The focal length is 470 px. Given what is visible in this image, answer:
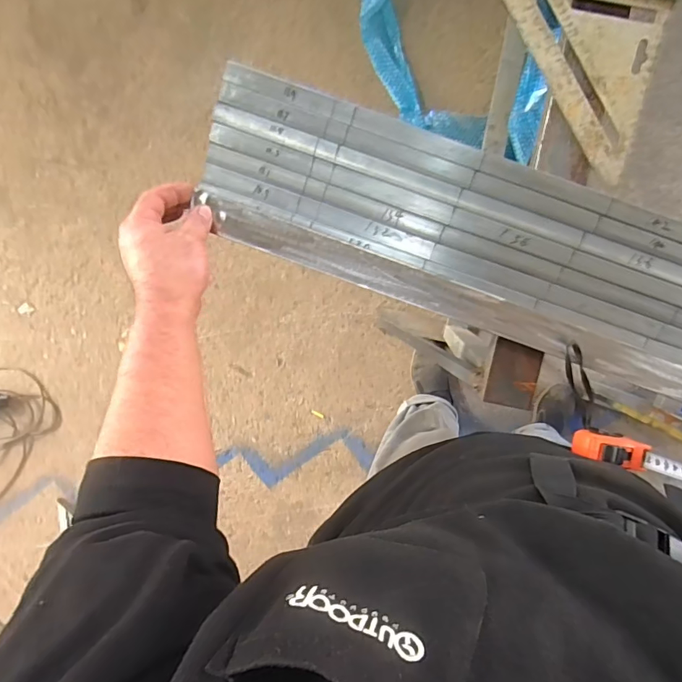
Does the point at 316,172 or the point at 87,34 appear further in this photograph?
the point at 87,34

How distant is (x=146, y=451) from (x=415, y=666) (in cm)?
29.0

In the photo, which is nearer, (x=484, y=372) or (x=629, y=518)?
(x=629, y=518)

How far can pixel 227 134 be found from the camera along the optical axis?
1.739ft

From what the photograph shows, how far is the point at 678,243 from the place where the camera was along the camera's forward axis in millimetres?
465

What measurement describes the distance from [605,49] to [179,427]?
544mm

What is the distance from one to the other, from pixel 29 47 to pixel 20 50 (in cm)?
2.7

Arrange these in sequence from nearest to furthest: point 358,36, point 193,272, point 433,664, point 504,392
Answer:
point 433,664 < point 193,272 < point 504,392 < point 358,36

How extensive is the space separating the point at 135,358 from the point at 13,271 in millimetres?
1325

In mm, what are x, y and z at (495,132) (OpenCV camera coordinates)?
(398, -519, 1211)

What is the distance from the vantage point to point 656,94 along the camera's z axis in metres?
1.274

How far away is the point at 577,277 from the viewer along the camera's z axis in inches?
19.19

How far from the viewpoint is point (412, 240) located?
51.6 centimetres

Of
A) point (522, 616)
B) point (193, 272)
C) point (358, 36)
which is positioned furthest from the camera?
point (358, 36)

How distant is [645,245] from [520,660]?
0.442 meters

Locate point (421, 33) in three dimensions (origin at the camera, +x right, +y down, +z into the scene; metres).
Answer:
(0.213, -0.768, 1.262)

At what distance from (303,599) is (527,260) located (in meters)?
0.410

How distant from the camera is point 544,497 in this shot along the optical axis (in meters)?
0.327

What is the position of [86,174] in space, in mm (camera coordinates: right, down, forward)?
(-689, -446, 1430)

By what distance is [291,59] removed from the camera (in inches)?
52.80

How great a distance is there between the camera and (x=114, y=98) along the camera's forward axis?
1.391 m

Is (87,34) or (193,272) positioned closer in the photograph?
(193,272)

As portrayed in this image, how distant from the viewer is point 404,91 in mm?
1249
